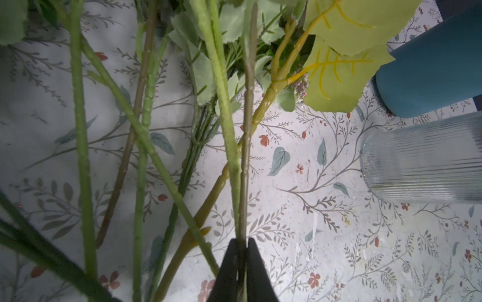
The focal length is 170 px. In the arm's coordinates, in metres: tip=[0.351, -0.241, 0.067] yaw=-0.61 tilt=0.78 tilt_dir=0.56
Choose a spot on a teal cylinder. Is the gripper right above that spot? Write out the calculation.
Teal cylinder: at (432, 77)
Where the gripper would land: (217, 231)
Offset right in the image ≈ 0.242 m
Offset up in the image ≈ 0.155 m
Image right, in the arm's axes = (cos(yaw), sin(yaw)) = (cos(-0.61), sin(-0.61)) = (0.820, -0.573)
Image up, in the arm's axes = (-sin(yaw), cos(yaw)) = (0.573, 0.820)
Move = offset right * image right + offset up * image up = 0.242 * (0.820, -0.573) + 0.155 * (0.573, 0.820) = (0.287, -0.012) m
Goal = tip + move = (0.351, -0.241) + (0.287, -0.012) = (0.638, -0.253) m
Length of the move = sqrt(0.287^2 + (-0.012)^2) = 0.287 m
Lined up (within 0.02 m)? 0.287 >= 0.02, so no
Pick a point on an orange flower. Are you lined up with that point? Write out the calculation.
Orange flower: at (313, 282)
Where the gripper would land: (217, 231)
Offset right in the image ≈ 0.098 m
Offset up in the image ≈ -0.051 m
Image right, in the arm's axes = (cos(yaw), sin(yaw)) = (cos(-0.61), sin(-0.61)) = (0.820, -0.573)
Image up, in the arm's axes = (-sin(yaw), cos(yaw)) = (0.573, 0.820)
Move = offset right * image right + offset up * image up = 0.098 * (0.820, -0.573) + (-0.051) * (0.573, 0.820) = (0.051, -0.098) m
Goal = tip + move = (0.351, -0.241) + (0.051, -0.098) = (0.402, -0.339) m
Length of the move = sqrt(0.051^2 + (-0.098)^2) = 0.110 m
Lined up (within 0.02 m)? 0.110 >= 0.02, so no
